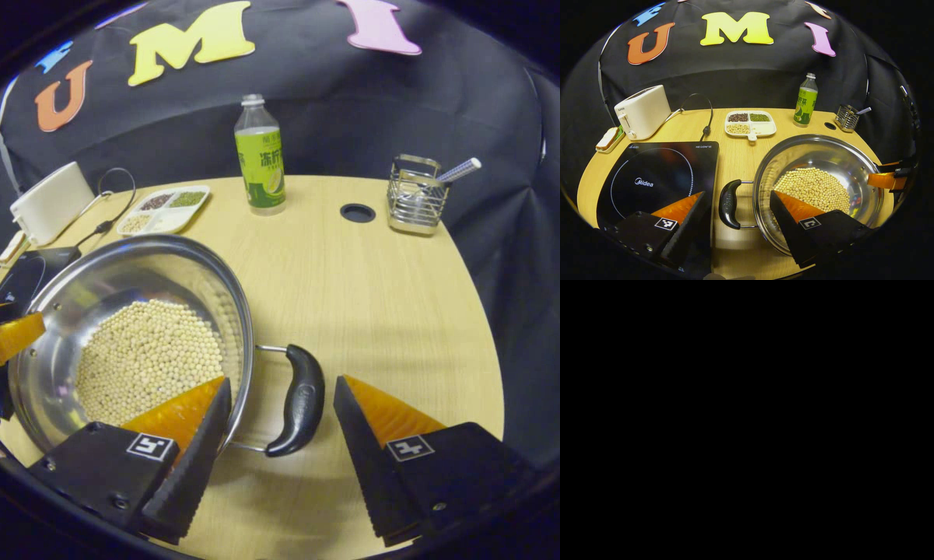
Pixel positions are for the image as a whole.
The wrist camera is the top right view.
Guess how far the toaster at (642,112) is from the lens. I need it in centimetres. 28.3 centimetres
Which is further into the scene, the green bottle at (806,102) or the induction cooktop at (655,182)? The green bottle
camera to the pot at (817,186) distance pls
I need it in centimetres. 20.4 centimetres
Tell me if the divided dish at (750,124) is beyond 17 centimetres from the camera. Yes
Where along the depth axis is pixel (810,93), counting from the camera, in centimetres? 32.4 centimetres
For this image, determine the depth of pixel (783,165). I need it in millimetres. 226 millimetres
